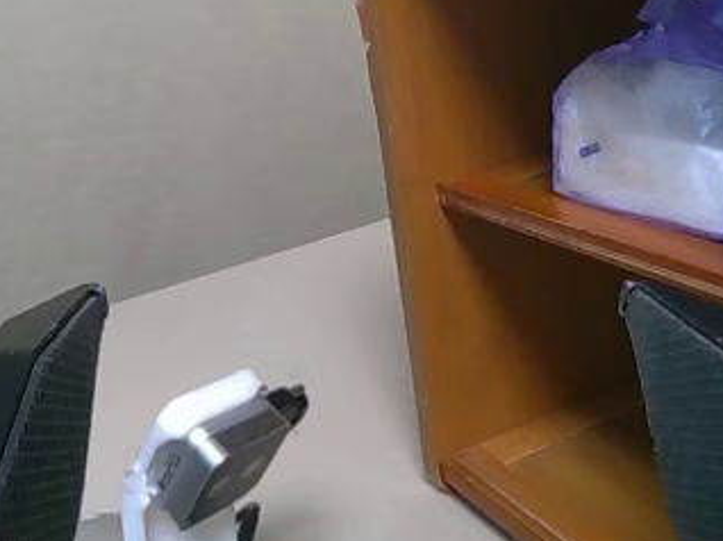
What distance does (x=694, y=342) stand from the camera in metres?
0.094

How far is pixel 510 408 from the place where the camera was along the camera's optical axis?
440 mm

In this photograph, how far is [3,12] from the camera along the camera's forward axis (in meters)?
0.775

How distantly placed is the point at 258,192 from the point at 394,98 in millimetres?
580

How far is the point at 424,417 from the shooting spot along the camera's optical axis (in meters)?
0.427

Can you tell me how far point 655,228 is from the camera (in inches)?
12.10

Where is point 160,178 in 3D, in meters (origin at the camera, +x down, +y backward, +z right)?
(-0.092, -0.877, -0.201)

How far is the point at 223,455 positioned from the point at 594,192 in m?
0.163

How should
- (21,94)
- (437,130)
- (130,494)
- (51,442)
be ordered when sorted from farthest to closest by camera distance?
(21,94)
(437,130)
(130,494)
(51,442)

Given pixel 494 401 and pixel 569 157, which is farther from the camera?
pixel 494 401

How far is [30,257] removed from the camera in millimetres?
844

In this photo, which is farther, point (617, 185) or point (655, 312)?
point (617, 185)

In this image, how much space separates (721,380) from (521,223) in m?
0.257

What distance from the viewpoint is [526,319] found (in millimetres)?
422

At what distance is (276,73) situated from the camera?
2.951 feet

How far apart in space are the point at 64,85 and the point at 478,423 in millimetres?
563

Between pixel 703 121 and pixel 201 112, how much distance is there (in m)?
0.657

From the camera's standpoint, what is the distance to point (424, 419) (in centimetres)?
42.8

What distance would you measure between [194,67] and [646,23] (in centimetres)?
62.1

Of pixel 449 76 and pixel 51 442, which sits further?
pixel 449 76

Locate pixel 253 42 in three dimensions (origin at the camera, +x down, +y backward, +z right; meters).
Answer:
(-0.228, -0.880, -0.108)

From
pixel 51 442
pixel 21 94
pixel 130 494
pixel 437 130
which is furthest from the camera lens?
pixel 21 94

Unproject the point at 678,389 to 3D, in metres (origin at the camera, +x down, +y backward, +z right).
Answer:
(0.013, -0.098, 0.034)
